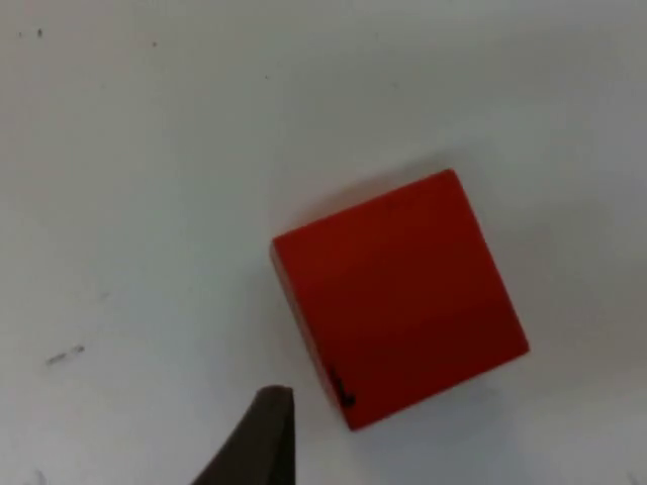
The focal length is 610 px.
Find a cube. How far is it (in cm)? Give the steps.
Position in the image: (400, 295)
Opposite edges: (358, 204), (437, 393)
Apparent size = √((437 − 358)² + (393 − 204)²) = 205 px
Actual size ≈ 5.0 cm
Distance = focal length × actual size / apparent size = 610 × 5.0 / 205 = 14.9 cm
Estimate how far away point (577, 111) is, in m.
0.211
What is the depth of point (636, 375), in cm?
21.0
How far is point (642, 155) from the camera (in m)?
0.214
